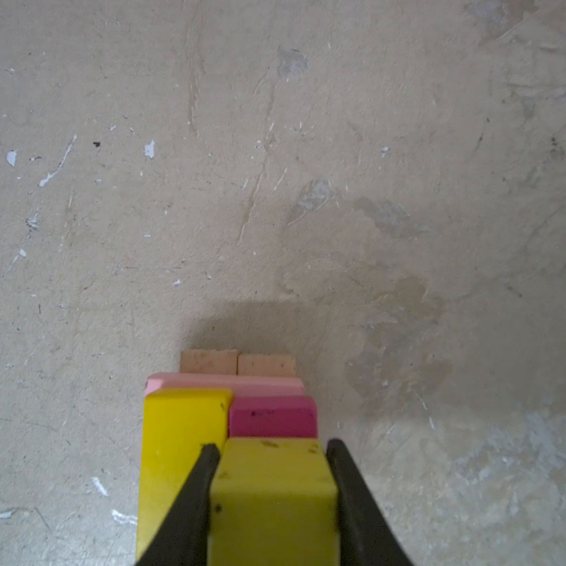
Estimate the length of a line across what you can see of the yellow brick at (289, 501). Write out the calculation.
True span ≈ 2.8 cm
Opposite edges: (210, 501), (336, 501)
Apparent span = 336 - 210 = 126 px
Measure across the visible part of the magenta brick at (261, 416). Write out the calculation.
True span ≈ 2.9 cm
Opposite edges: (228, 416), (317, 416)
Apparent span = 317 - 228 = 89 px
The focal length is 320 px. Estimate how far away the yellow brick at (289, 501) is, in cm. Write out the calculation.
Depth = focal length · true span / apparent span = 320 · 2.8 / 126 = 7.1 cm
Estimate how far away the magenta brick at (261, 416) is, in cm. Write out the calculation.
Depth = focal length · true span / apparent span = 320 · 2.9 / 89 = 10.4 cm
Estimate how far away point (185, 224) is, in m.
0.159
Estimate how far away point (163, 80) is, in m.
0.169
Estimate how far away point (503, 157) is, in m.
0.161
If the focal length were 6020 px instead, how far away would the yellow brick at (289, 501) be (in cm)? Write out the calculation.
Depth = focal length · true span / apparent span = 6020 · 2.8 / 126 = 133.8 cm
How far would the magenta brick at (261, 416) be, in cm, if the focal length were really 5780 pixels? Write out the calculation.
Depth = focal length · true span / apparent span = 5780 · 2.9 / 89 = 188.3 cm
